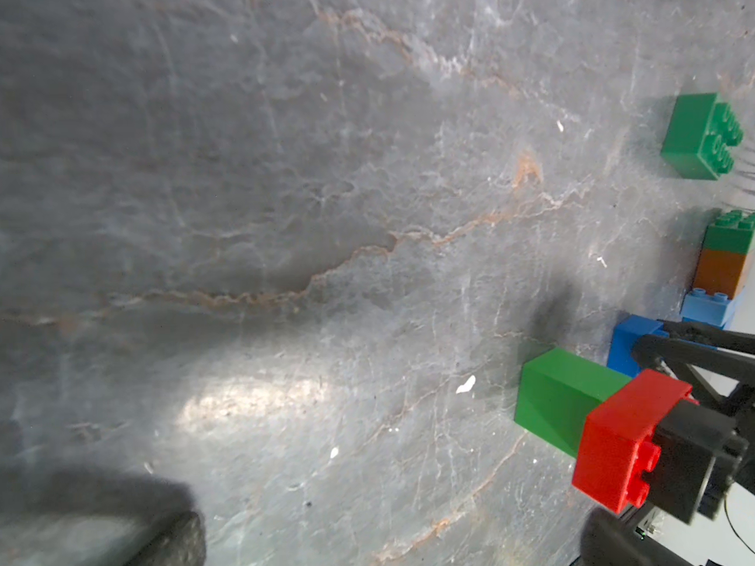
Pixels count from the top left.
Query: Please report the distance between the lens and the long green brick at x=696, y=139. [millimeters]
Result: 218
Query: For alignment with the long green brick at x=696, y=139, is a left correction of the hand required?
Result: no
Query: In the end effector frame, what up/down move lines me up with the long green brick at x=696, y=139 (millimeters)?
Result: 67 up
